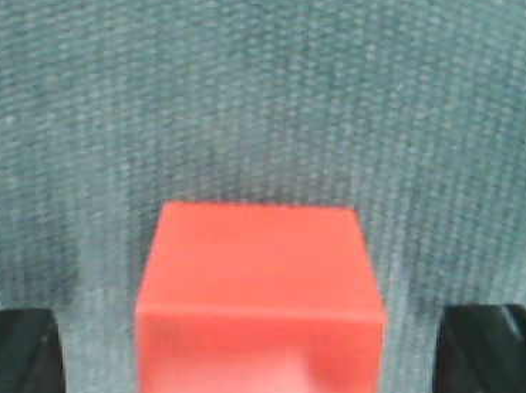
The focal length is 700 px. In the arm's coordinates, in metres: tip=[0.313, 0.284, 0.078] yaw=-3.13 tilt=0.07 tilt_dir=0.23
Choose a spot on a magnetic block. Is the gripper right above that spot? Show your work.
Magnetic block: at (260, 315)
Going straight down, the gripper lands at: (240, 339)
Offset right in the image ≈ 0.003 m
Offset up in the image ≈ 0.020 m
Image right, in the arm's axes = (cos(yaw), sin(yaw)) = (cos(-3.13), sin(-3.13)) = (-1.000, -0.012)
Image up, in the arm's axes = (-sin(yaw), cos(yaw)) = (0.012, -1.000)
Move = offset right · image right + offset up · image up = 0.003 · (-1.000, -0.012) + 0.020 · (0.012, -1.000) = (-0.003, -0.020) m
Goal = tip + move = (0.313, 0.284) + (-0.003, -0.020) = (0.310, 0.264) m
Length of the move = √((-0.003)² + (-0.020)²) = 0.02022 m
Lined up (within 0.02 m)? 0.02022 ≥ 0.02, so no
